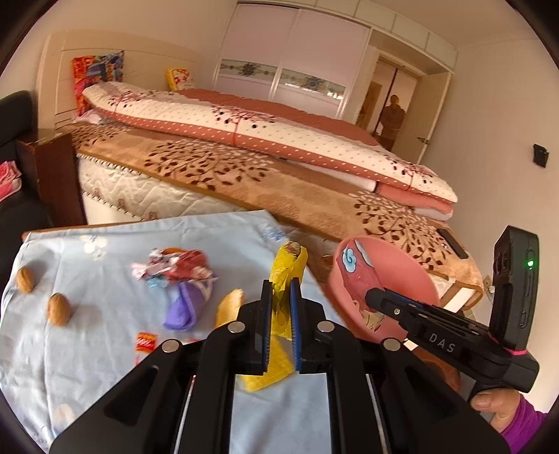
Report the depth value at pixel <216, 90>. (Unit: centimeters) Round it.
That's 233 centimeters.
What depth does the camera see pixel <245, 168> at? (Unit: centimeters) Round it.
It's about 58 centimeters away.
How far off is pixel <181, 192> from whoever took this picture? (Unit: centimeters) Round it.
It's roughly 52 centimeters from the lens.
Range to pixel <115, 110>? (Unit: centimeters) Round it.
Roughly 63 centimeters.
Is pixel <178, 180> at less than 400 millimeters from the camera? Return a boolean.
false
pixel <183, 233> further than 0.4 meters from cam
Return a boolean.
false
